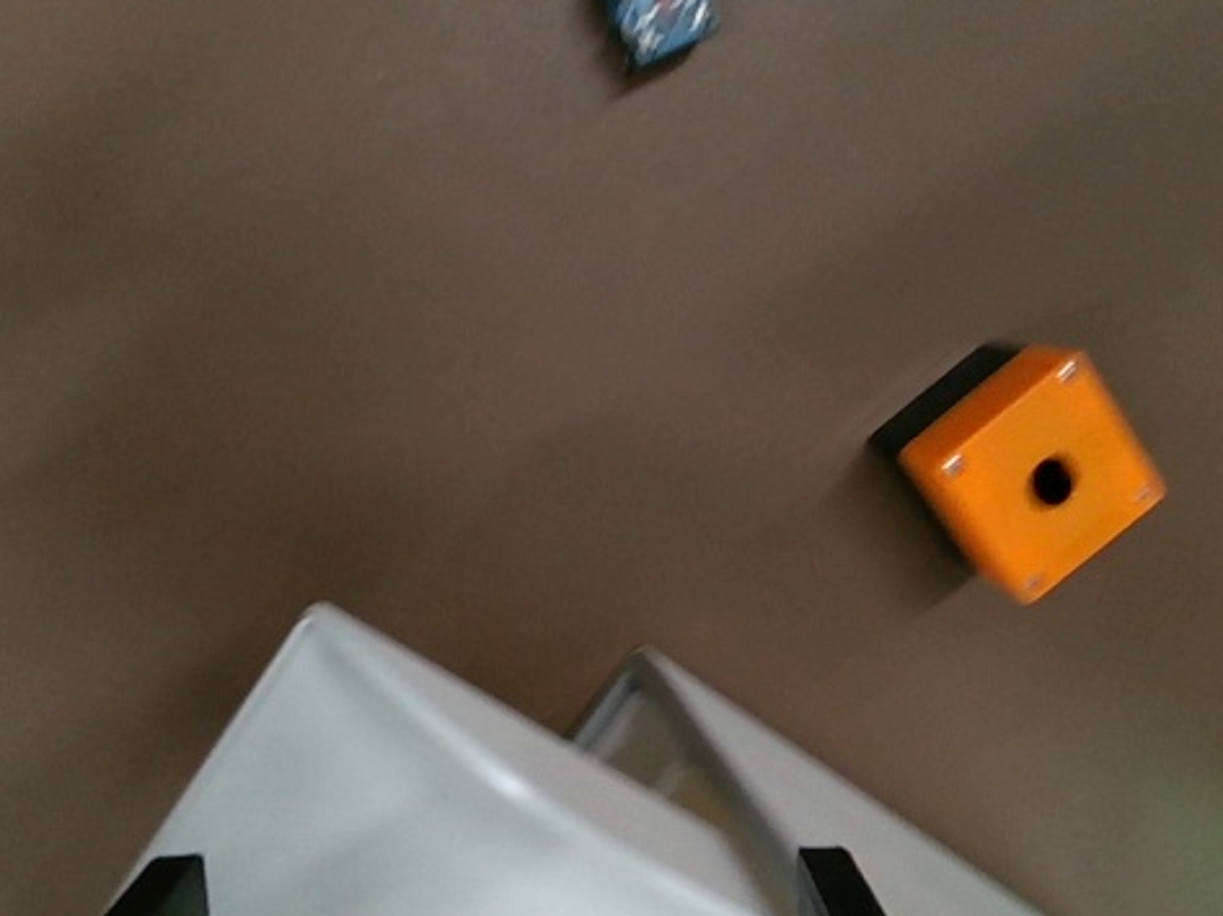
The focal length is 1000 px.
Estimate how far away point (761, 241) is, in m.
0.424
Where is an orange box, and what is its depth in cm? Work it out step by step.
Pixel: (1030, 469)
Edge pixels: (949, 537), (1115, 405)
Size in the image = sqrt((1115 - 949)^2 + (537 - 405)^2) = 212 px
Real size ≈ 8.3 cm
Distance = focal length * real size / size in the image = 1000 * 8.3 / 212 = 39.2 cm
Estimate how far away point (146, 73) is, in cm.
37.3
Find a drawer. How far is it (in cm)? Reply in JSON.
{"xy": [487, 888], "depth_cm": 30.0}
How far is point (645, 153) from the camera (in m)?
0.408
